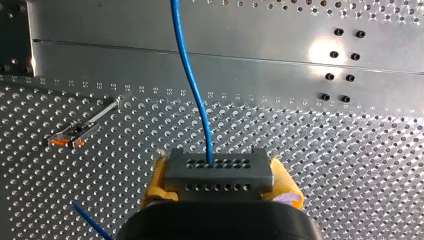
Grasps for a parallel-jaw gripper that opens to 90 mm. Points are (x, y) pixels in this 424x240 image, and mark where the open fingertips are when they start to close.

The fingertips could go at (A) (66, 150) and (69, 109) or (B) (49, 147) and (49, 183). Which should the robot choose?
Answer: A

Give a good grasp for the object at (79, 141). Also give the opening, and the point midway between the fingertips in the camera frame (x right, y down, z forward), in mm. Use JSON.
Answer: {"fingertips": [[76, 106], [78, 157]], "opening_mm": 57, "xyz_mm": [-144, 4, 320]}

